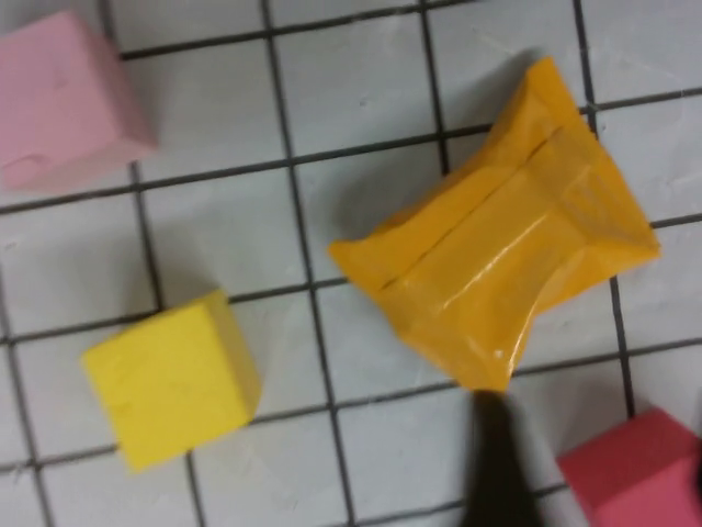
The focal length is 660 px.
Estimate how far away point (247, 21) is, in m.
0.209
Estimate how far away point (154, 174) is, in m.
0.210
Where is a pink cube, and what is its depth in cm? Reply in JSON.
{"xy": [66, 99], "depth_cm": 17.2}
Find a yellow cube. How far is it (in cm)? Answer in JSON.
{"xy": [170, 379], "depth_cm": 17.8}
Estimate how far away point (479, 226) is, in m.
0.186
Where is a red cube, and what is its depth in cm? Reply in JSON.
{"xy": [642, 473], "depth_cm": 19.1}
